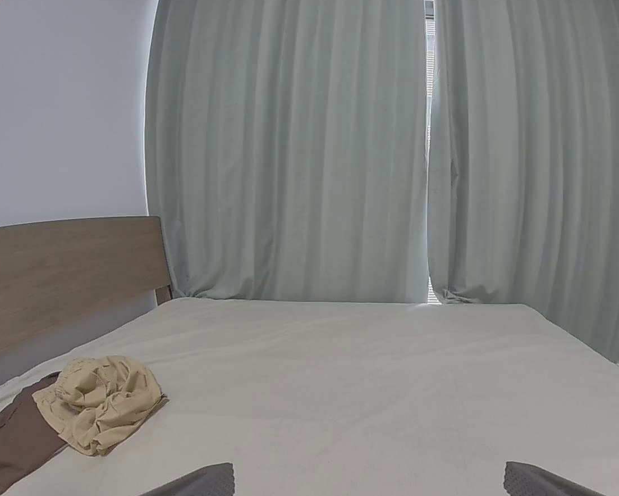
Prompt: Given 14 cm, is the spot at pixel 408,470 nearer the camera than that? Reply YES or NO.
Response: NO

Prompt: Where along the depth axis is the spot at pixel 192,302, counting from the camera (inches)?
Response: 60.6

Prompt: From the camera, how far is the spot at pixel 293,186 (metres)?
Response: 1.473

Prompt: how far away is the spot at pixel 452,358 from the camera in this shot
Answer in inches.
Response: 28.3

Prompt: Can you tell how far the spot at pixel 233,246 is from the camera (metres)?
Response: 1.583

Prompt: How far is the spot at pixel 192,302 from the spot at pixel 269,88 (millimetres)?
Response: 1153

